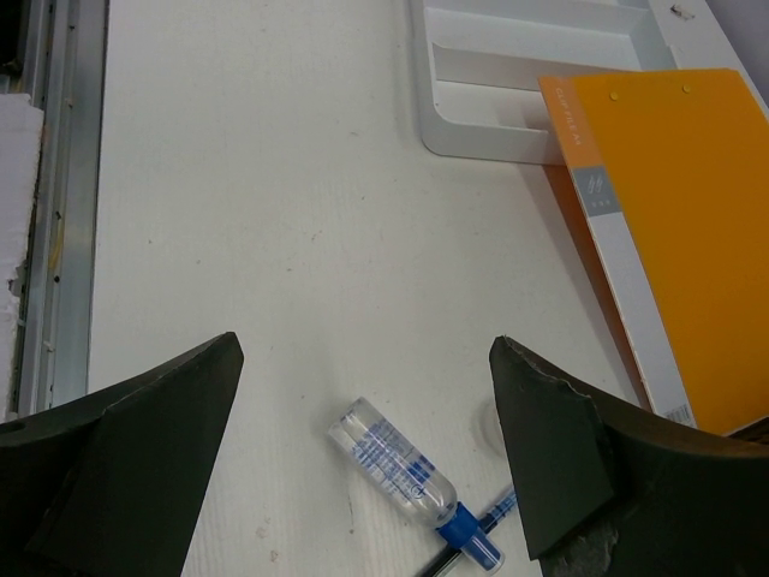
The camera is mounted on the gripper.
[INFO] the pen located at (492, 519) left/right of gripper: right
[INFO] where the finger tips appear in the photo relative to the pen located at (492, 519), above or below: above
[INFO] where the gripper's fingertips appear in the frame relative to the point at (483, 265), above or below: below
